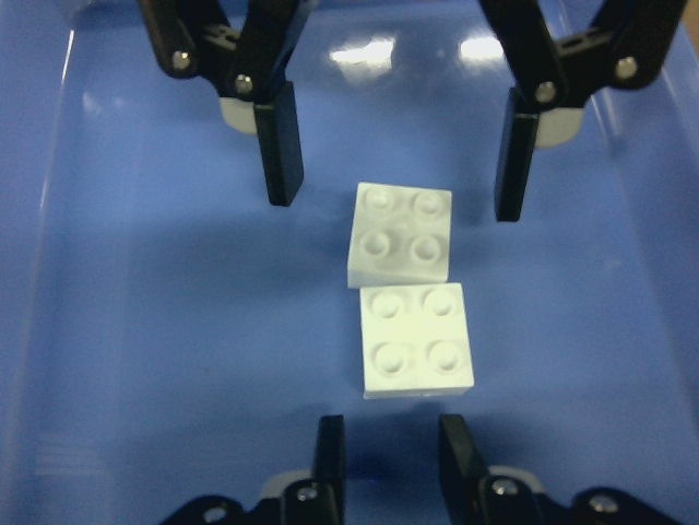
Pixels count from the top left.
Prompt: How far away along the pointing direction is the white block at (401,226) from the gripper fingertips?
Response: About 0.9 cm.

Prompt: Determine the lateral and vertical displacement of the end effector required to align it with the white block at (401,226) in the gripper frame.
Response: Right by 0.3 cm; up by 6.9 cm.

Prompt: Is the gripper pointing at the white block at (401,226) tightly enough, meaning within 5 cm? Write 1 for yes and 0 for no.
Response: 0

